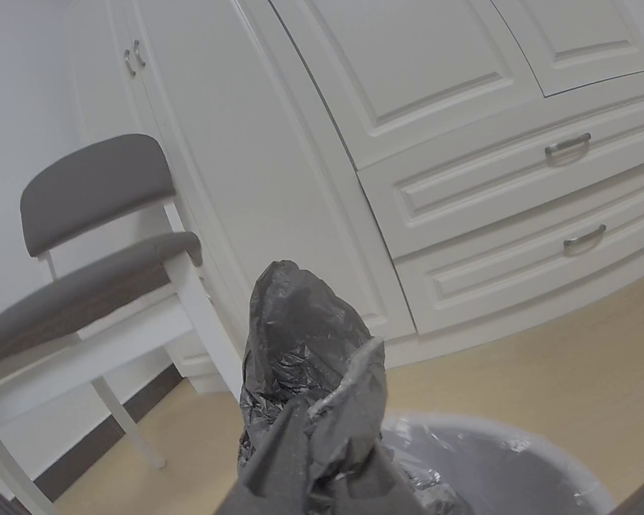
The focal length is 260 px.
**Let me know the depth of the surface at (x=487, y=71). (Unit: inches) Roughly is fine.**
14 in

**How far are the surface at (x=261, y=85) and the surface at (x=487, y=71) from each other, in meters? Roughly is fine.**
0.44 m

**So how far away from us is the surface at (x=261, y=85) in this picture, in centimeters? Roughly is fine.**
47 cm

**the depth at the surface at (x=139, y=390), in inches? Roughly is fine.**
31 in

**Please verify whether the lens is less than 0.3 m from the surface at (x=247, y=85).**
nope

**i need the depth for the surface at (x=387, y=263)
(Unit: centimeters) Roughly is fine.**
51 cm

